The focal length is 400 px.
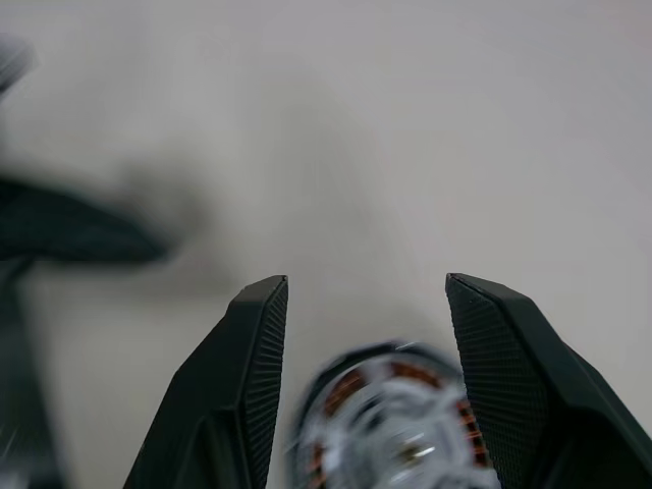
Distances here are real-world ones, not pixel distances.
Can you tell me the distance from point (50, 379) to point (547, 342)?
19.8cm

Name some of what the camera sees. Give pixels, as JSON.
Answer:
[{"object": "housing", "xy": [393, 417]}]

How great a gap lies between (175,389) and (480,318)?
2.31 inches

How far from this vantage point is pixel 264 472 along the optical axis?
7.0cm

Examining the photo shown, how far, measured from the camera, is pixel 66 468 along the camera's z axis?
0.541ft

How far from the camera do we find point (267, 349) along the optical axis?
0.239 feet

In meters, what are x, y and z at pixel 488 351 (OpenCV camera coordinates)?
(0.033, 0.021, 0.078)

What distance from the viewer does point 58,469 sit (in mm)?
164

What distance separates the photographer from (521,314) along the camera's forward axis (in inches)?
2.84

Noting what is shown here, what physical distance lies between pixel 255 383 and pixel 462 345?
0.170 ft

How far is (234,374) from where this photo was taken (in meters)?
0.063

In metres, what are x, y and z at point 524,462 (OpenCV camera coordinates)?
(0.033, 0.036, 0.065)

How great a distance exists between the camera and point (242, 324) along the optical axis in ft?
0.237

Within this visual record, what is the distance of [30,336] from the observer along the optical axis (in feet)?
0.597

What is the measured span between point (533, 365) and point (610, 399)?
12mm
